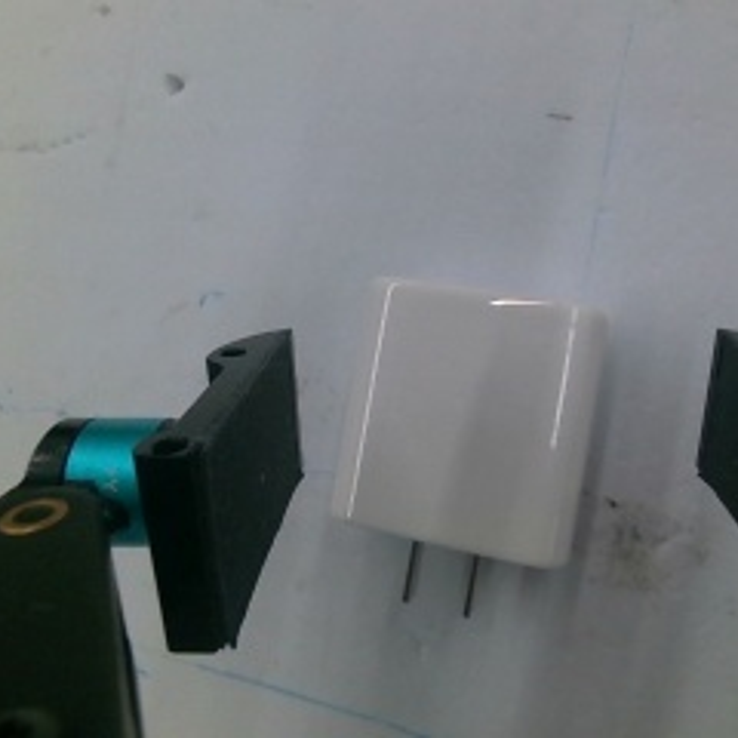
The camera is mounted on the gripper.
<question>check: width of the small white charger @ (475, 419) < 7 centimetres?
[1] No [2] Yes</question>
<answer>[2] Yes</answer>
